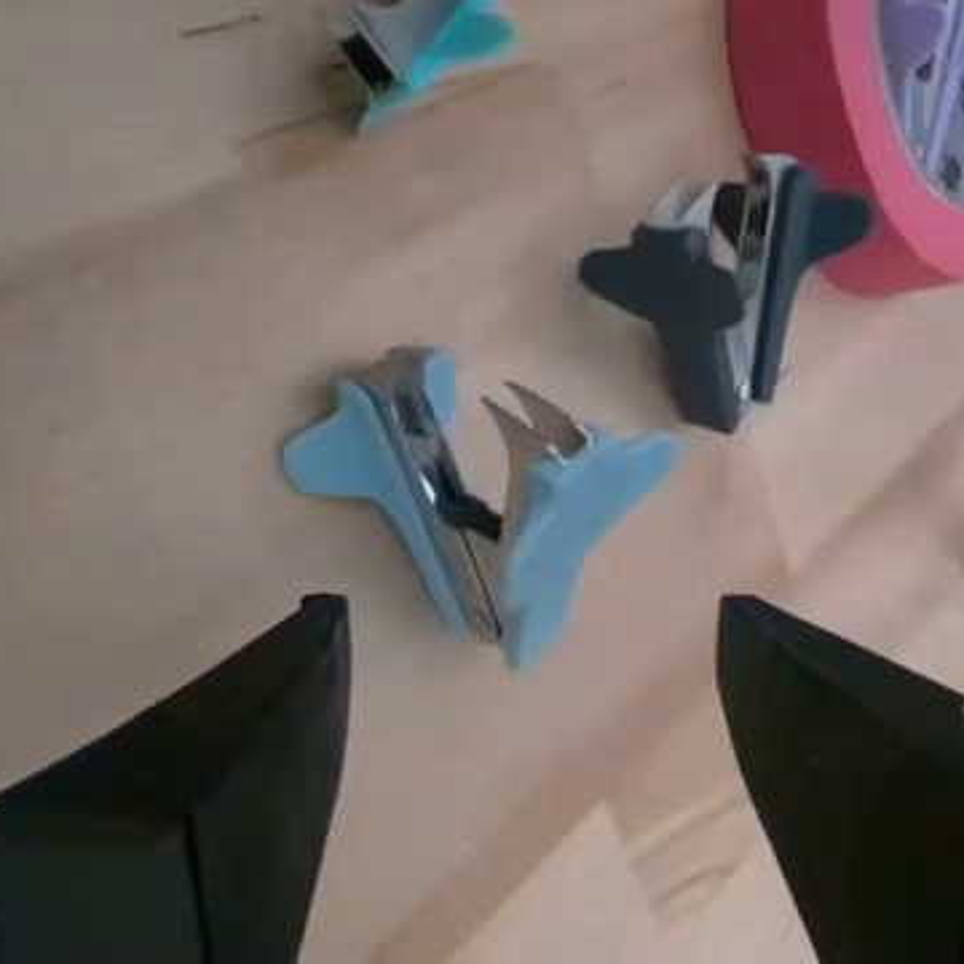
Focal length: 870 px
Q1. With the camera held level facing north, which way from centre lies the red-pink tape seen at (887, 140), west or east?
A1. east

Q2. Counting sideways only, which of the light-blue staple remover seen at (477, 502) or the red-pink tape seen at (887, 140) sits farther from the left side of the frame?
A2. the red-pink tape

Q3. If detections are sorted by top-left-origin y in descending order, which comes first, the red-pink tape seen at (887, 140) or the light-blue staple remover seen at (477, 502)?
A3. the light-blue staple remover

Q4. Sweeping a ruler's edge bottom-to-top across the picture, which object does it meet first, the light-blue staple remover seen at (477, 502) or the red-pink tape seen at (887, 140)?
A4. the light-blue staple remover

